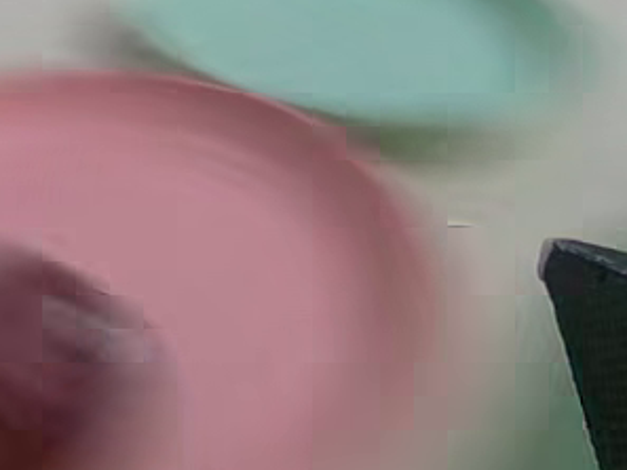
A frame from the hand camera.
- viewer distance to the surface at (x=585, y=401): 0.101m.
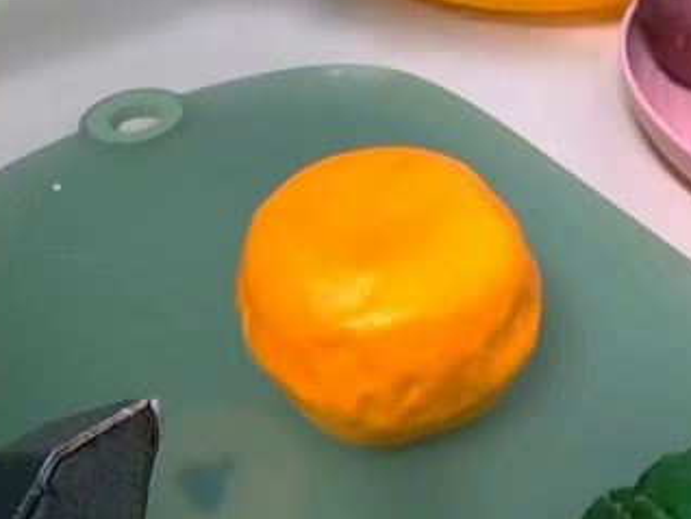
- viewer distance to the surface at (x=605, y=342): 0.234m.
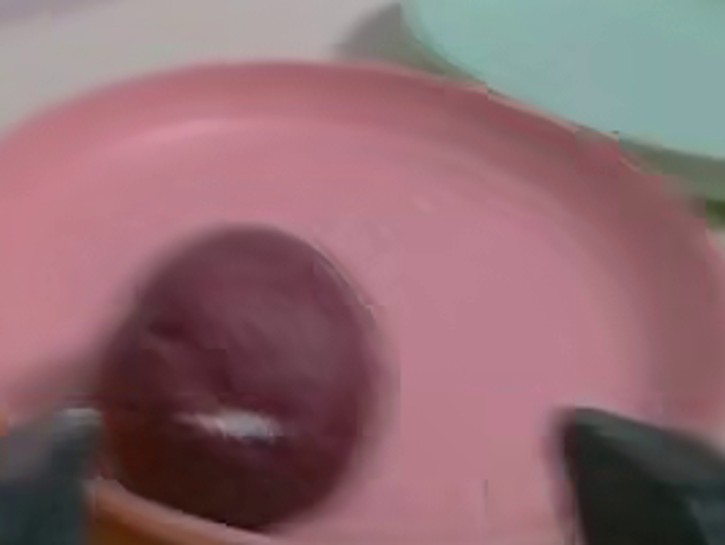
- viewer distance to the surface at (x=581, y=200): 0.318m.
